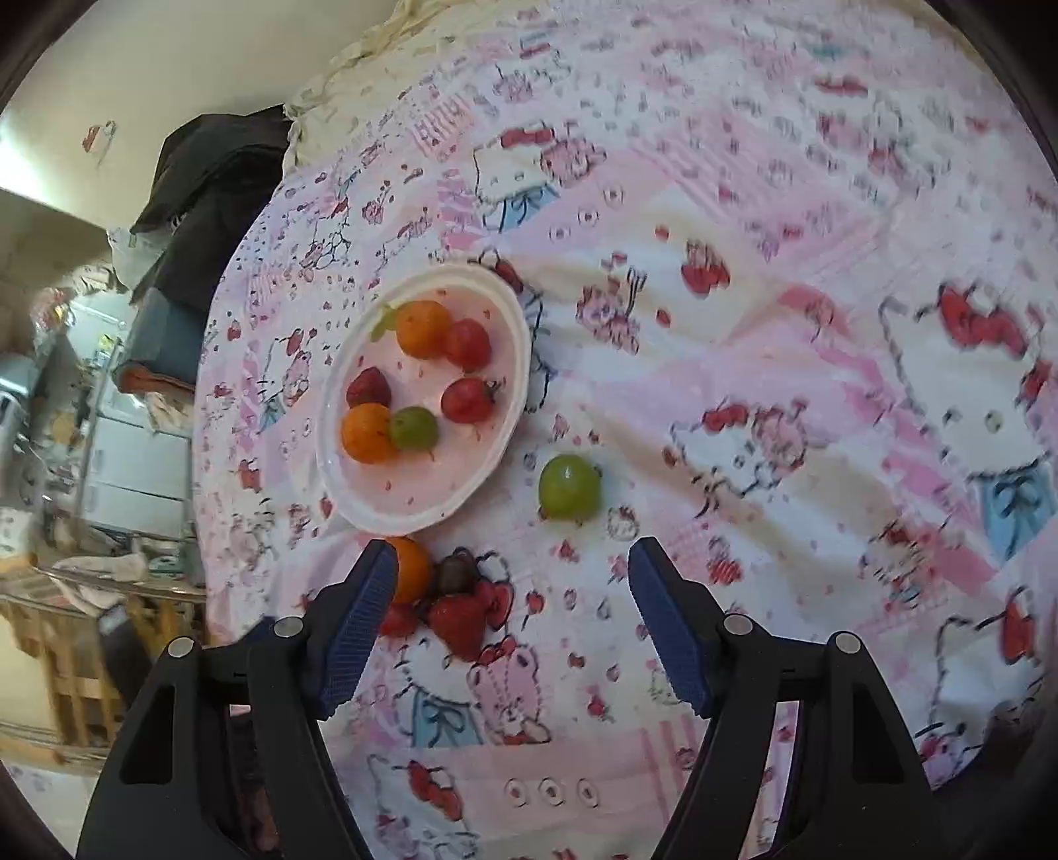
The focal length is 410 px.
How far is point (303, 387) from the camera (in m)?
0.350
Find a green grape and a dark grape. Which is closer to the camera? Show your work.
Green grape: pixel (569, 487), depth ≈ 19.1 cm
Dark grape: pixel (458, 573), depth ≈ 22.6 cm
Compare the depths: 19.1 < 22.6
Closer: green grape
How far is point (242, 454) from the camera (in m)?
0.381
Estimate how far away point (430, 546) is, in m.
0.254
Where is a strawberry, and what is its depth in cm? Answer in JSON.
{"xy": [458, 622], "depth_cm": 20.4}
